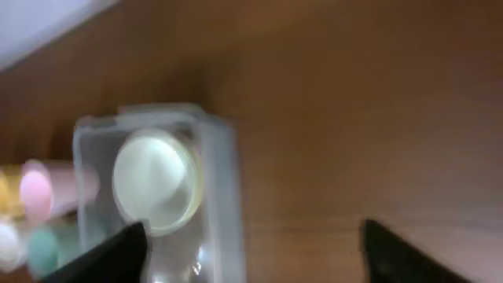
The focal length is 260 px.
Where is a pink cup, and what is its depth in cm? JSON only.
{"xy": [49, 196], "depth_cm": 37.2}
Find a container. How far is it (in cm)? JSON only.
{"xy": [196, 251], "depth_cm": 37.3}
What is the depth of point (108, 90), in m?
0.437
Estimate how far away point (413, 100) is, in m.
0.272
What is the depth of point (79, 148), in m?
0.321
